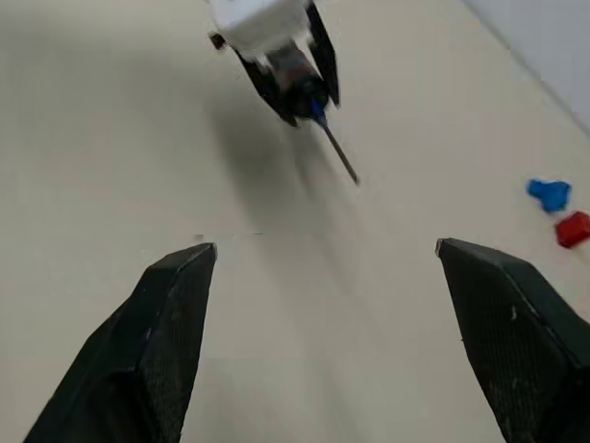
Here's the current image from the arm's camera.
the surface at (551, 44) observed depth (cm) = 59
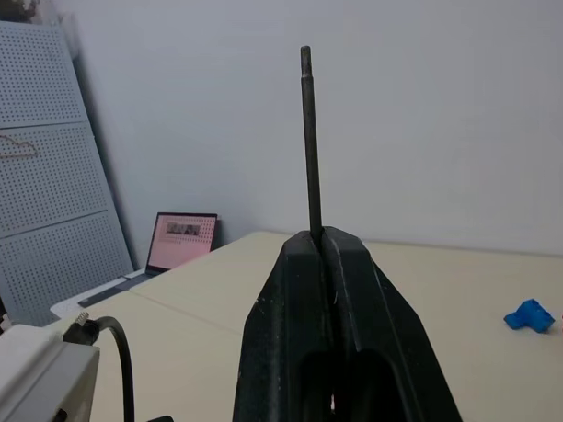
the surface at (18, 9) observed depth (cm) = 120
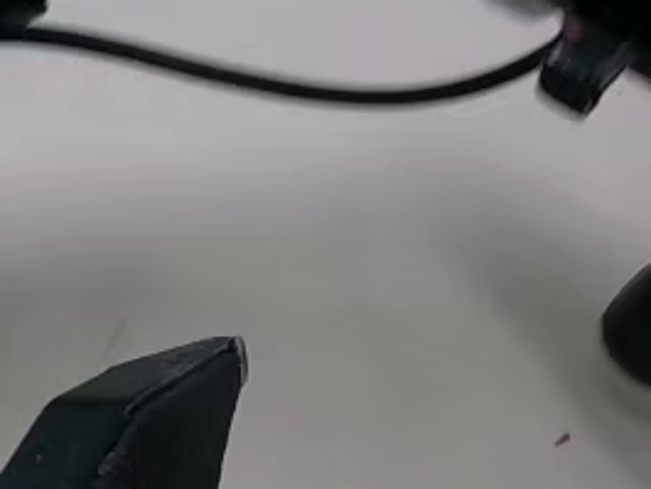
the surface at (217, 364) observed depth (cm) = 10
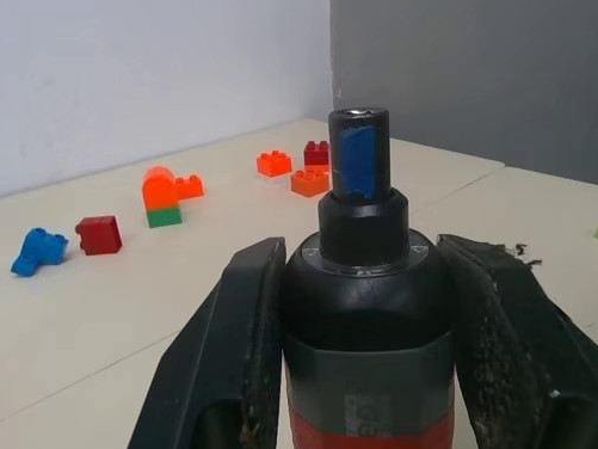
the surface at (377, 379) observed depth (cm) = 8
